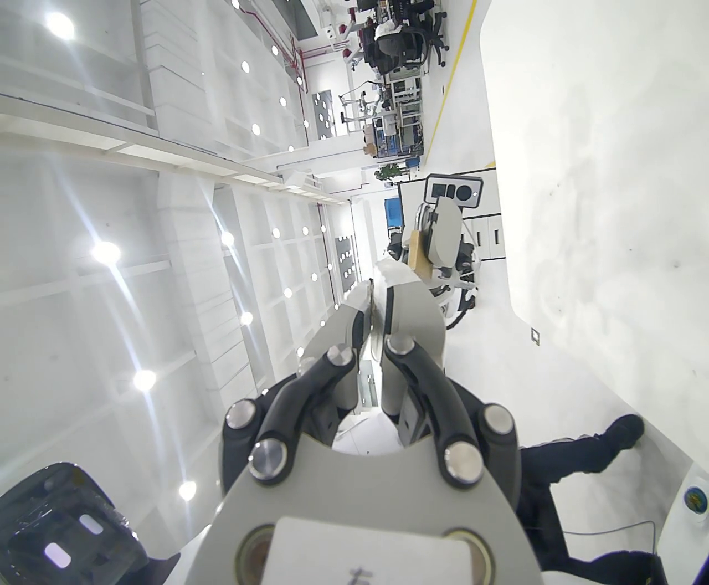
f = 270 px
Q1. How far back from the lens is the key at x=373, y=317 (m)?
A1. About 0.118 m

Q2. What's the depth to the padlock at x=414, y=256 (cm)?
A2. About 21.5 cm

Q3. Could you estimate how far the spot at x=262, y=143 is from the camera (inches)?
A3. About 185.3 in

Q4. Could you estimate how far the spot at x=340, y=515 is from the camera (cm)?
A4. About 4.9 cm

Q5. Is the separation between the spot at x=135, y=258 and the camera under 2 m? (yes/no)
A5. No

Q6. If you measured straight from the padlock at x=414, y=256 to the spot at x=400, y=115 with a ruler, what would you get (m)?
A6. About 5.421 m

